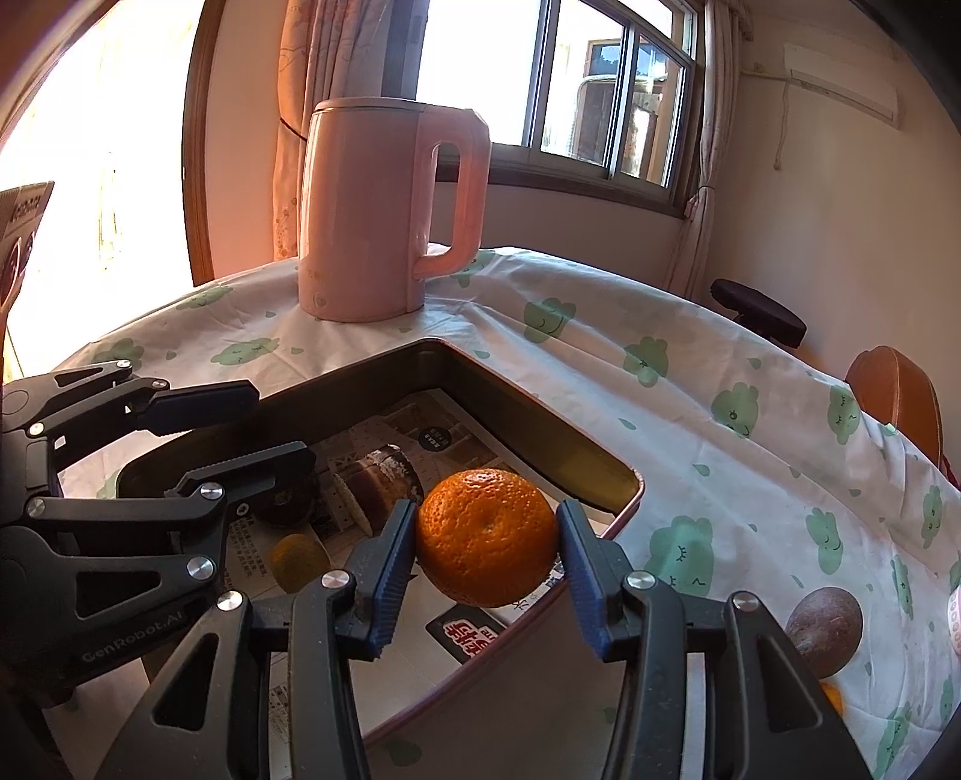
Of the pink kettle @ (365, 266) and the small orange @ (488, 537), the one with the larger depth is the pink kettle.
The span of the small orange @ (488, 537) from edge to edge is 0.04 m.
